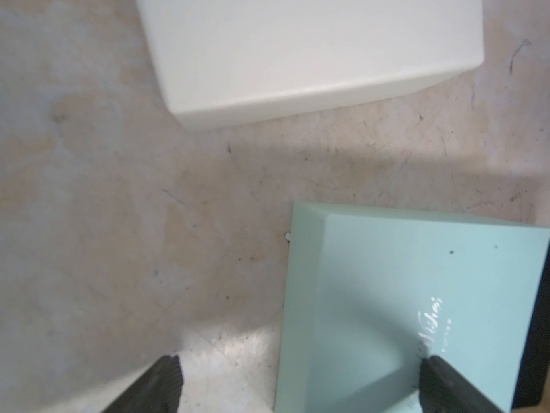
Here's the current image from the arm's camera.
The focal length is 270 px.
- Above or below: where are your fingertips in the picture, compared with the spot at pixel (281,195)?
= below
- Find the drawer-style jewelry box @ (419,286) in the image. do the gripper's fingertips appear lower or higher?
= lower
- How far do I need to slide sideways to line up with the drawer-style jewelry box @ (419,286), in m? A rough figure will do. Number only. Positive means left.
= -0.04
